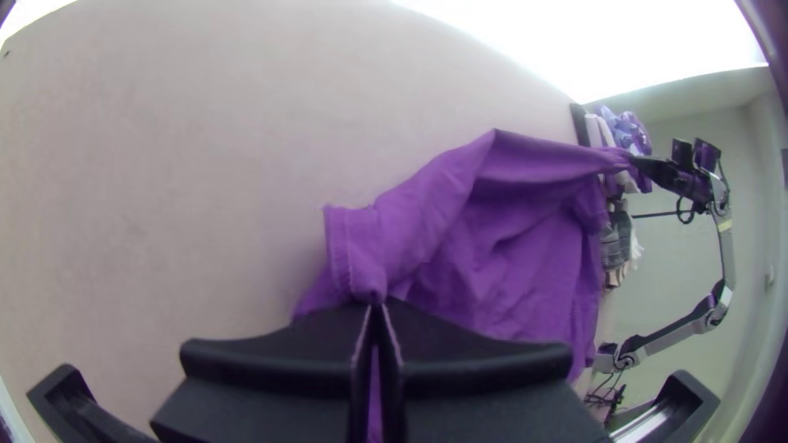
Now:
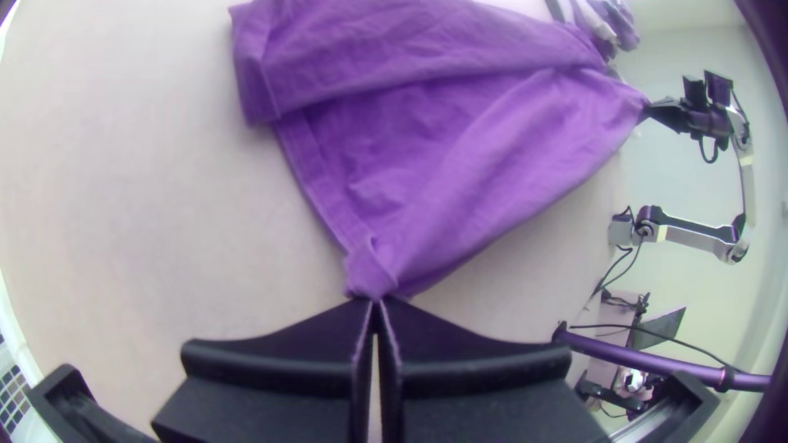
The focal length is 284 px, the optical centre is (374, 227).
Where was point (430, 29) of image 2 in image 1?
[506, 308]
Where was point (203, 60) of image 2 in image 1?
hidden
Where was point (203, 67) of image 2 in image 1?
hidden
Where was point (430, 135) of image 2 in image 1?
hidden
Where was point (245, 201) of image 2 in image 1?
out of view
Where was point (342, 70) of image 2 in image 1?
hidden
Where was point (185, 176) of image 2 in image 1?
out of view
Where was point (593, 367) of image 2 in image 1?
out of view
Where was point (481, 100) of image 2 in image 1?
hidden
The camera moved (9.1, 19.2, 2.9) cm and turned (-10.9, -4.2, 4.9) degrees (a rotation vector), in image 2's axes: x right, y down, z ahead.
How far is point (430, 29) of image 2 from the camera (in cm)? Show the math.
Match in image 1: (506, 308)
Lens distortion: too large to triangulate
Depth by eye: about 20.0 cm
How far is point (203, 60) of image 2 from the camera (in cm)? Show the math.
Match in image 1: hidden, so can't triangulate
Depth by eye: about 13.7 cm
